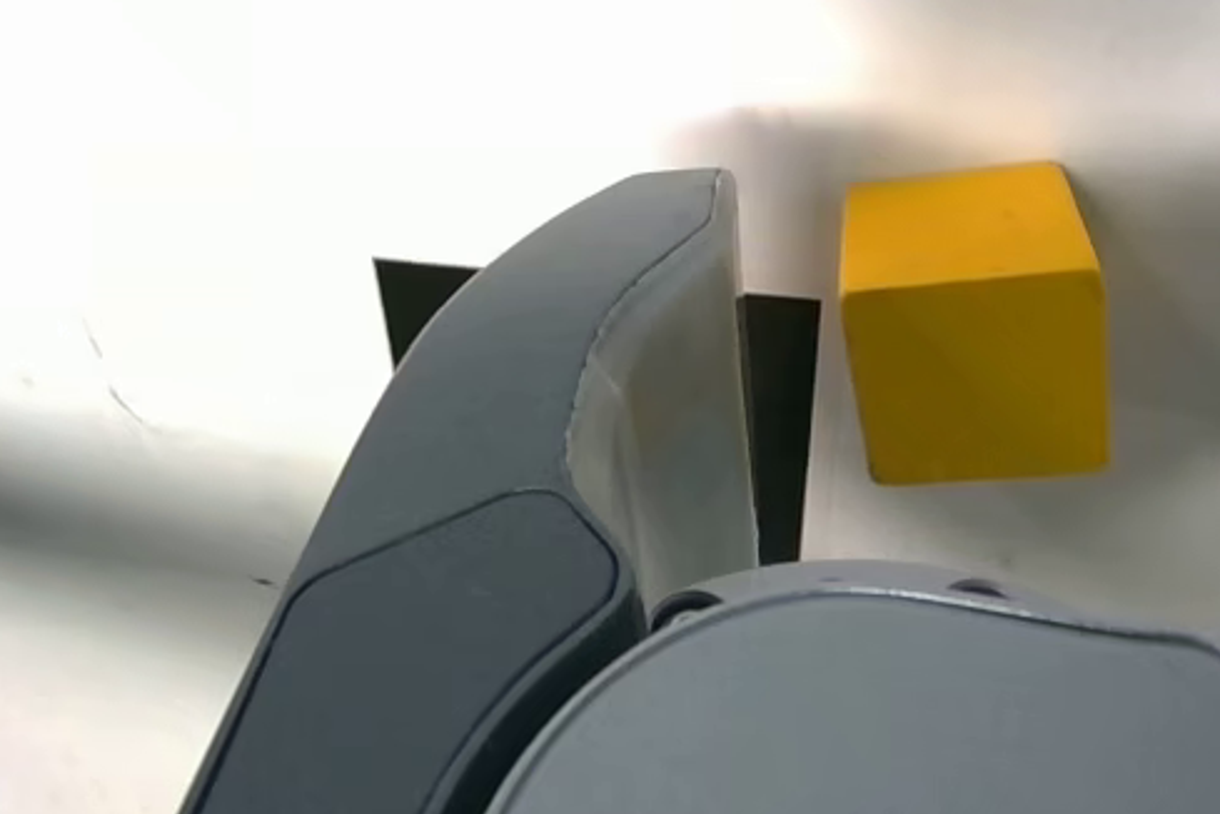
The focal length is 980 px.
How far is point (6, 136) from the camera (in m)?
0.209
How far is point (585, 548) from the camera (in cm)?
7.0
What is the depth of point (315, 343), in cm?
22.5
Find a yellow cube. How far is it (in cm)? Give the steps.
Pixel: (971, 278)
Opposite edges: (846, 335), (1104, 314)
Size in the image = √((1104 - 846)² + (335 - 314)²) = 259 px
True size ≈ 3.8 cm
Depth = focal length · true size / size in the image = 980 · 3.8 / 259 = 14.4 cm
